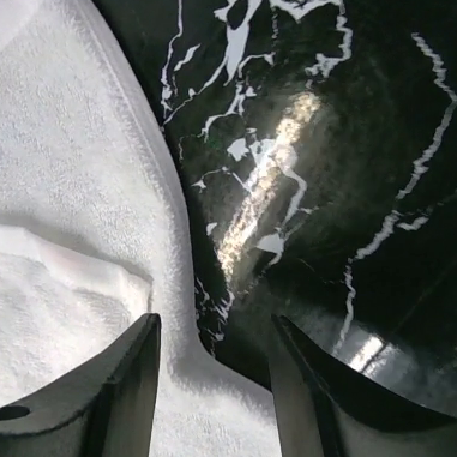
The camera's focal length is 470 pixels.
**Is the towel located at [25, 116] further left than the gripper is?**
Yes.

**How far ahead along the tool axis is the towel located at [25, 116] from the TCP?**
The towel located at [25, 116]: 8.3 centimetres.

